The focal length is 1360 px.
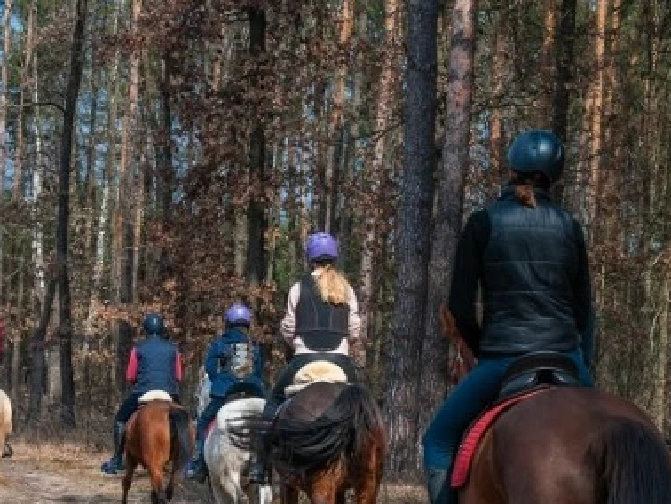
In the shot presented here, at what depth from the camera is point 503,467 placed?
536 cm

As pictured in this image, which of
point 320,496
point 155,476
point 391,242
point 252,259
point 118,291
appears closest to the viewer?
point 320,496

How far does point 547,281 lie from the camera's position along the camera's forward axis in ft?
19.5

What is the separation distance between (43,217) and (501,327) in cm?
3533

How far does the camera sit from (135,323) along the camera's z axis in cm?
2477

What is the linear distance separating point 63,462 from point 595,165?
16634 millimetres

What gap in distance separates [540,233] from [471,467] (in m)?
1.04

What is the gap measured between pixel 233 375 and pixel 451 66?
20.2 ft

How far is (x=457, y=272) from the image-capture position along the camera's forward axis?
20.0 ft

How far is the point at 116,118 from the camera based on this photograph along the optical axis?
4479 cm

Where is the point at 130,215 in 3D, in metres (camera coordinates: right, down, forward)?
(-5.69, -1.02, 37.69)

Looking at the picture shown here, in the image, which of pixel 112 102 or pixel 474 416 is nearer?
pixel 474 416

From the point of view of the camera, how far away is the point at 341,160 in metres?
33.7

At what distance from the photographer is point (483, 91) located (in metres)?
28.3

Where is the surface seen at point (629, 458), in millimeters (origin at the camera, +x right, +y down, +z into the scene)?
(1029, 730, 4881)

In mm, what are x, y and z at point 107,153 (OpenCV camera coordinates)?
(-7549, -3278, 44960)

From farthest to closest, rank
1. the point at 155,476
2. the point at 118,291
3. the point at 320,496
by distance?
1. the point at 118,291
2. the point at 155,476
3. the point at 320,496

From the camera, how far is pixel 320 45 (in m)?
21.6

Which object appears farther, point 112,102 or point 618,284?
point 112,102

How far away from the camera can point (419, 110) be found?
55.1 feet

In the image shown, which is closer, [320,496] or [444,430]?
[444,430]

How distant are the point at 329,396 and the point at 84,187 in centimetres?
3901

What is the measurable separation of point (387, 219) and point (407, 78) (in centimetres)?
602
